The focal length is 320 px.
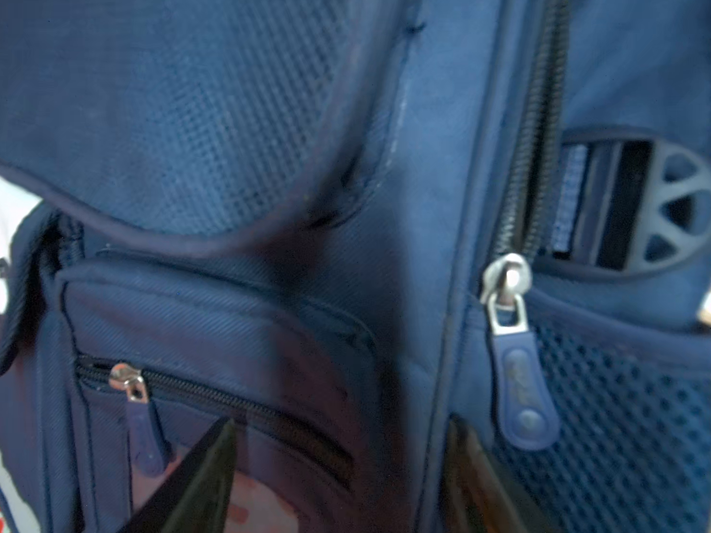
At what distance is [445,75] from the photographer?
6.8 cm

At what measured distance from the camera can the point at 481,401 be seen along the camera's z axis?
0.294 feet

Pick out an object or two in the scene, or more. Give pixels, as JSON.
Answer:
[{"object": "small zip pocket", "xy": [219, 410]}]

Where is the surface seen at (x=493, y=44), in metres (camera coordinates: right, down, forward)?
(0.027, -0.041, 0.064)

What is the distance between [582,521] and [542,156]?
0.08 metres

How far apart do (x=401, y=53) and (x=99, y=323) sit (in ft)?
0.44

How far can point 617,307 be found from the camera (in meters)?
0.08

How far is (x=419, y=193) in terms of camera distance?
77 mm

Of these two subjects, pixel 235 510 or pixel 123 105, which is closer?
pixel 123 105

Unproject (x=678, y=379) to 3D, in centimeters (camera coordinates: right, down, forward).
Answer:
(7.1, 2.3, 7.6)

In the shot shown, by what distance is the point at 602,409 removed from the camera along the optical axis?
83 millimetres

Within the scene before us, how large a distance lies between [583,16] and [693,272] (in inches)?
2.27

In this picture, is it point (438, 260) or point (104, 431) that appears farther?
point (104, 431)

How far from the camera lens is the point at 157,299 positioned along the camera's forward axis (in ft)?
0.34

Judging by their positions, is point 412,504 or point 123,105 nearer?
point 123,105

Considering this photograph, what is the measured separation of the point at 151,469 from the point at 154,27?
14.1cm

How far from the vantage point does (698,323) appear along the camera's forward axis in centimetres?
7.8

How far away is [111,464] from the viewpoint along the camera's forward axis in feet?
0.46
